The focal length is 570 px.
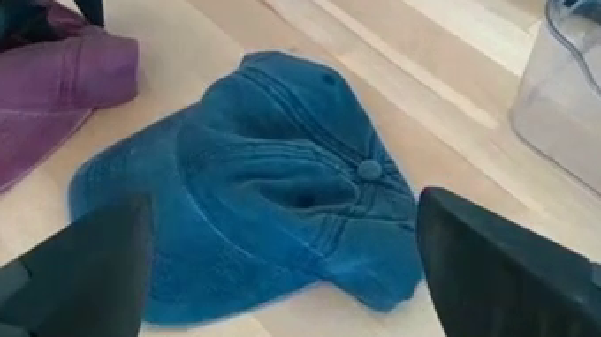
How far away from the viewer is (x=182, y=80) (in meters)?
0.461

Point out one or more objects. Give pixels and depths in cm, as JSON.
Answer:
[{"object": "blue cap", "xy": [262, 187], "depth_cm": 35.9}]

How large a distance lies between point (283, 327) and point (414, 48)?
0.256m

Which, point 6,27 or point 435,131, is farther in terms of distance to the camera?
point 435,131

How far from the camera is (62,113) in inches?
16.57

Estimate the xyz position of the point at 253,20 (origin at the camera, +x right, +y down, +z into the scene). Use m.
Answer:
(-0.042, -0.131, 0.499)

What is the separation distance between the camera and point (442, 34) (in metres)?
0.497

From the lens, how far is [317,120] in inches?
16.24

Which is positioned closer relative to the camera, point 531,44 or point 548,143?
point 548,143

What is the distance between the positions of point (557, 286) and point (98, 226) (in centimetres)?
5.9

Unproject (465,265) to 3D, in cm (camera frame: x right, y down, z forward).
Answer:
(2.4, 1.4, 9.0)

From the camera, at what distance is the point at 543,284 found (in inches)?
2.81

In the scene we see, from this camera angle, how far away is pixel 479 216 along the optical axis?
0.091 metres

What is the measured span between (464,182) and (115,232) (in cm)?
37.0

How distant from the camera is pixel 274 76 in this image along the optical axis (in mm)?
407

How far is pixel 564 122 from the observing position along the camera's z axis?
397 mm

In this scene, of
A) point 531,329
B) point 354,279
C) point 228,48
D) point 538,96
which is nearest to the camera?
point 531,329

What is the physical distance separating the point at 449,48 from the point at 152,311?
31.5 centimetres
